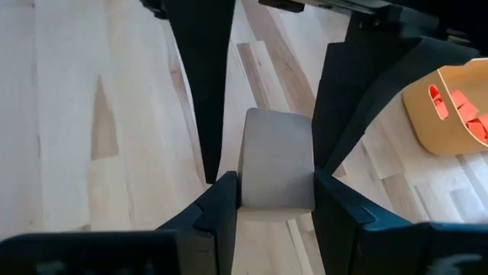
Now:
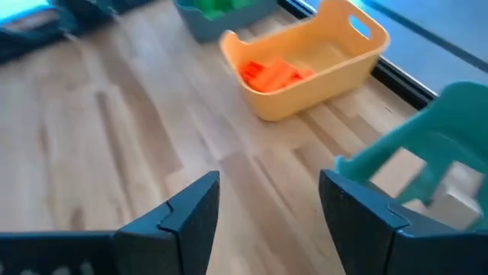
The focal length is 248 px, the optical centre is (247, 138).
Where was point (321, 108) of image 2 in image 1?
[477, 157]
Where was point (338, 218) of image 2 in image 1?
on the gripper
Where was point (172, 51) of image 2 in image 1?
[327, 24]
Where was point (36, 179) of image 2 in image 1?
[179, 133]
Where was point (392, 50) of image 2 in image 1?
hidden
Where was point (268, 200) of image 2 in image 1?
hidden
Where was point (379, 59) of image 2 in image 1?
out of view
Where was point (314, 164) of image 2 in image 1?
[469, 213]
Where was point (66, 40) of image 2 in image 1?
out of view
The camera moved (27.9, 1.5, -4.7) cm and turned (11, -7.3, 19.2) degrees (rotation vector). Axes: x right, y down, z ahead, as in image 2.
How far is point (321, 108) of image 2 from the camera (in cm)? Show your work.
Same point in image 1: (477, 157)
Lens distortion: small
Corrected for the turn = (477, 157) rotated by (-11, 7.3, -19.2) degrees = (545, 116)
Shift in x = 545 - 321 = 224 px
Pixels from centre = 545 - 247 = 298 px
Depth = (focal length · move right - pixels from centre · move ahead) / shift = (248 · 27.9 - 298 · (-4.7)) / 224 = (6919.2 - (-1400.6)) / 224 = 8319.8 / 224 = 37.1 cm
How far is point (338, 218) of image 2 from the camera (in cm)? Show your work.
Same point in image 1: it moves with the camera, so can't triangulate
Estimated depth ≈ 8.7 cm
